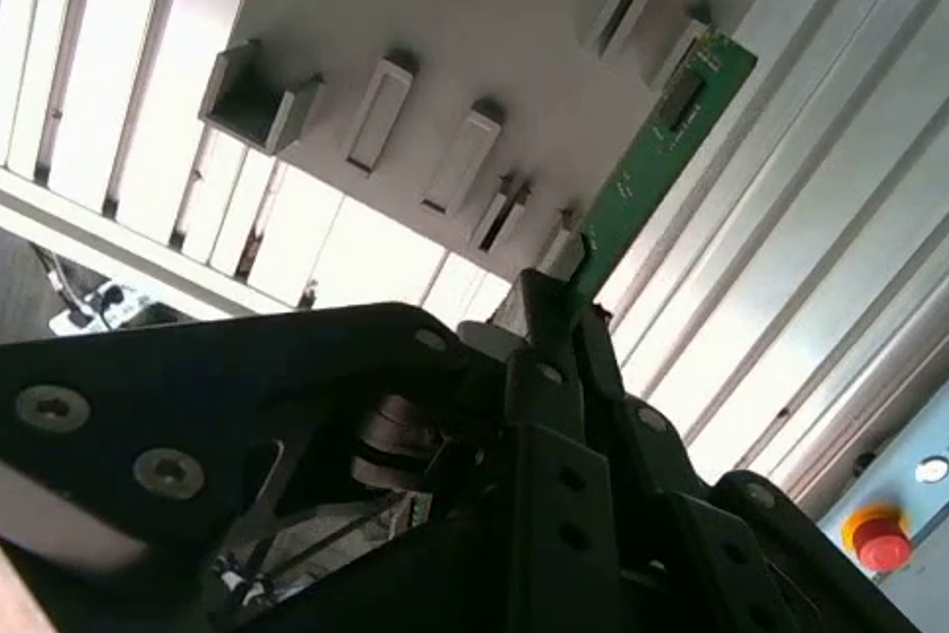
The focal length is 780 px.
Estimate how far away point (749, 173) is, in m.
0.392
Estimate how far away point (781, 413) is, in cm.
46.3
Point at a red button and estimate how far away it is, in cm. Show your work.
Location: (881, 543)
Edges: (869, 520), (893, 569)
Span in pixels = sqrt((893 - 869)**2 + (569 - 520)**2) = 55 px
Physical span ~ 3.0 cm
Depth = focal length * physical span / span in pixels = 780 * 3.0 / 55 = 42.5 cm
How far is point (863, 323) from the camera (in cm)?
42.5
